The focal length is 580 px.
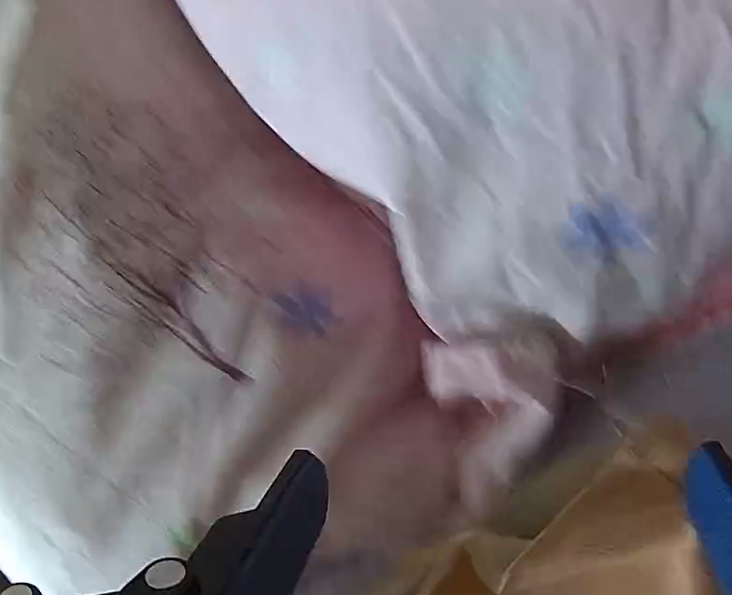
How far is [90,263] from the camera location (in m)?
0.23

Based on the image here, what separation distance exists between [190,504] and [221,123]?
0.18 m

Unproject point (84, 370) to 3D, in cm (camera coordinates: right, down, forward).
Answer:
(-13.8, 3.3, 25.3)

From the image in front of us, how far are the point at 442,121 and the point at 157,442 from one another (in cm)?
20.1

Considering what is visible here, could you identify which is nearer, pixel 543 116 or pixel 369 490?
pixel 543 116

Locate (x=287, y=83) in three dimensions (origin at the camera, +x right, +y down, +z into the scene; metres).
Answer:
(-0.029, -0.071, 0.184)

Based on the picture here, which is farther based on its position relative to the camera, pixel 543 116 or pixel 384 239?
pixel 384 239

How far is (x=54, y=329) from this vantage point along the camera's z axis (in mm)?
248

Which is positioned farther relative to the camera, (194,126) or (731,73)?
(194,126)

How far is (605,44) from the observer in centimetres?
12.1

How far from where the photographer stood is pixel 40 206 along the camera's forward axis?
0.23 m

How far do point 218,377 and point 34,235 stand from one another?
110 mm

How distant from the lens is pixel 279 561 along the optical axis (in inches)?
3.63

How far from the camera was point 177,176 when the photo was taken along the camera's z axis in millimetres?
225

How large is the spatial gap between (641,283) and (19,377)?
29.9 cm

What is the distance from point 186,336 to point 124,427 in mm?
65

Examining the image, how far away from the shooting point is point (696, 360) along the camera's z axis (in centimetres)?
18.1

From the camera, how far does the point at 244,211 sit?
0.23m

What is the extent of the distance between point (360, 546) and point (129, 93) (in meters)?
0.23

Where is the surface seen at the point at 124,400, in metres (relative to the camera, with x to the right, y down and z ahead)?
(-0.118, 0.047, 0.256)

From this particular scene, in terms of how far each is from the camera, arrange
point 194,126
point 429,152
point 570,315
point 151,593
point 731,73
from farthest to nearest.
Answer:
point 194,126 → point 570,315 → point 429,152 → point 731,73 → point 151,593

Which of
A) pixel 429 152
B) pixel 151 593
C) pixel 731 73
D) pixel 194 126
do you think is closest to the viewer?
pixel 151 593

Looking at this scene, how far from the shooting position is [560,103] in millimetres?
136
